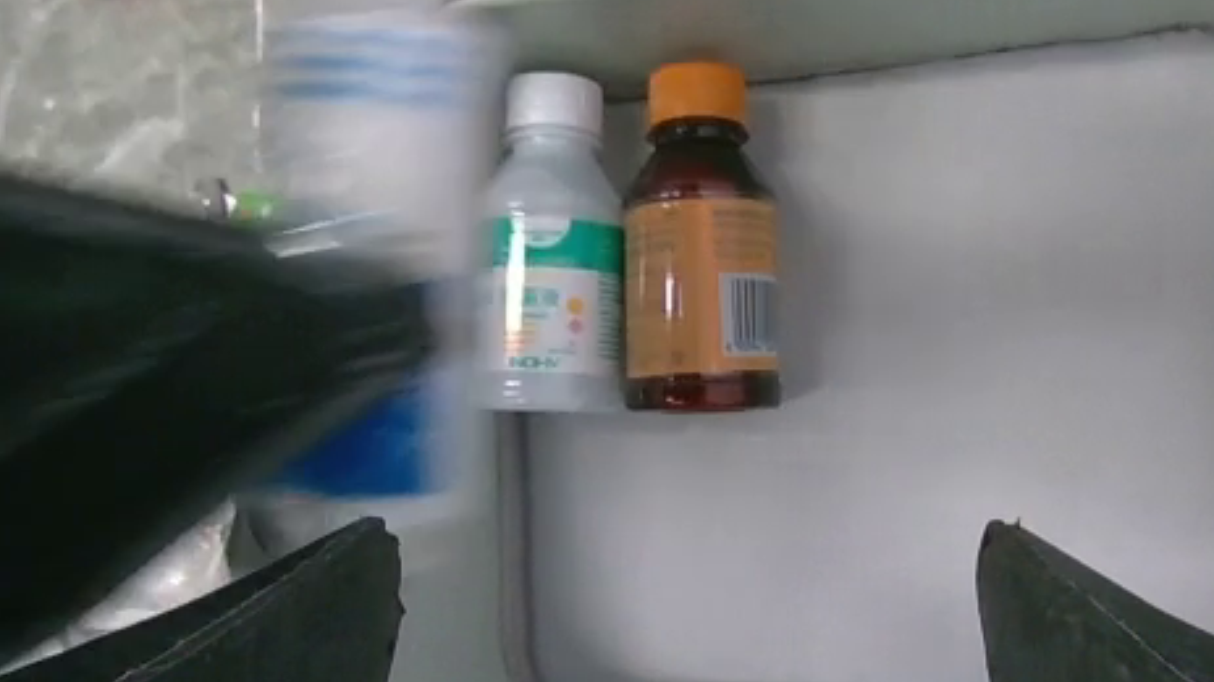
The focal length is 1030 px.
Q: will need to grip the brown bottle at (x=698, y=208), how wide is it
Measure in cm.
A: 4.1 centimeters
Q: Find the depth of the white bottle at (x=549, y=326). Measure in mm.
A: 295 millimeters
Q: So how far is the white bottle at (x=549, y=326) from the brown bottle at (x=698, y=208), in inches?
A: 2.2 inches
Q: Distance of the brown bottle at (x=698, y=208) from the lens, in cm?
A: 28.3 centimeters
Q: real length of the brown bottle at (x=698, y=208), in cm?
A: 9.9 centimeters
